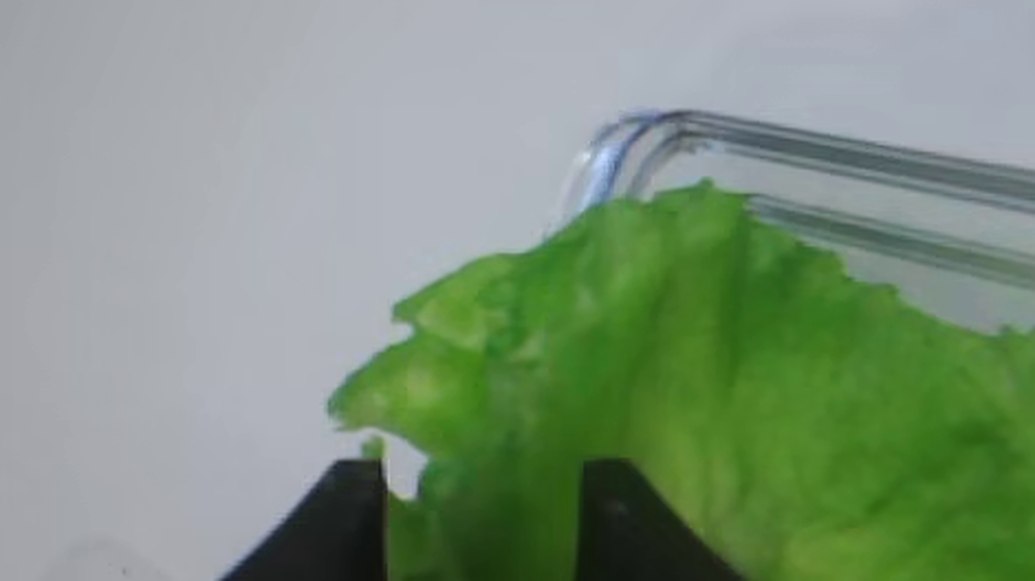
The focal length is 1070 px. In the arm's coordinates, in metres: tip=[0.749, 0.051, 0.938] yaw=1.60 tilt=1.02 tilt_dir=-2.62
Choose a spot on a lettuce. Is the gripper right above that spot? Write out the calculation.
Lettuce: pixel (809, 487)
Spot straight below the gripper: (480, 539)
Offset right in the picture ≈ 0.023 m
Offset up in the picture ≈ 0.012 m
Picture right, in the arm's axes = (cos(yaw), sin(yaw)) = (cos(1.60), sin(1.60)) = (-0.029, 1.000)
Picture up, in the arm's axes = (-sin(yaw), cos(yaw)) = (-1.000, -0.029)
Move = offset right × picture right + offset up × picture up = 0.023 × (-0.029, 1.000) + 0.012 × (-1.000, -0.029) = (-0.013, 0.023) m
New position = tip + move = (0.749, 0.051) + (-0.013, 0.023) = (0.736, 0.074) m
Distance to move = √((-0.013)² + 0.023²) = 0.026 m
Lined up (within 0.02 m)? 0.026 ≥ 0.02, so no
